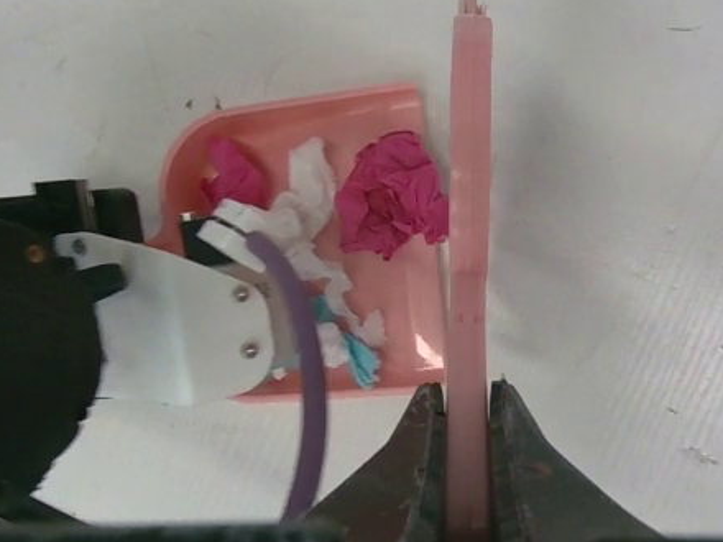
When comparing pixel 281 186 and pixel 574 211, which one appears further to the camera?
pixel 281 186

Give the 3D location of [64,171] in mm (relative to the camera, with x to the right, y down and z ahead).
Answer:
(-156, -52, 407)

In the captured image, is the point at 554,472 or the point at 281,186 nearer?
the point at 554,472

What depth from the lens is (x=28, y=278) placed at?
0.587ft

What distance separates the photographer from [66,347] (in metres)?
0.185

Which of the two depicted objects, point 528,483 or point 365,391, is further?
point 365,391

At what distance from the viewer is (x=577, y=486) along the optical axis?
8.5cm

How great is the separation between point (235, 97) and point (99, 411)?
0.596ft

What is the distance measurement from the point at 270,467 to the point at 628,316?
7.72 inches

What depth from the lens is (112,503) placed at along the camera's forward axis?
398mm

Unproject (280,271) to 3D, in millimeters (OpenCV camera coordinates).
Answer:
(-28, 0, 255)

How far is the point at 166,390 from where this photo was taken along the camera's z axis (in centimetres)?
24.3

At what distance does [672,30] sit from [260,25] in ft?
0.658

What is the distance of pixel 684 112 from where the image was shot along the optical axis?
30.8 centimetres

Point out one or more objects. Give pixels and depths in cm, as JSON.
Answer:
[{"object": "brush", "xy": [470, 209], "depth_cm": 12.7}]

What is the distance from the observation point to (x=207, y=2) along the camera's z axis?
0.381 m

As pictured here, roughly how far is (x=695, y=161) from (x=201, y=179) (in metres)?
0.240

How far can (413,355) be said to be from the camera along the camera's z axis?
0.346 m
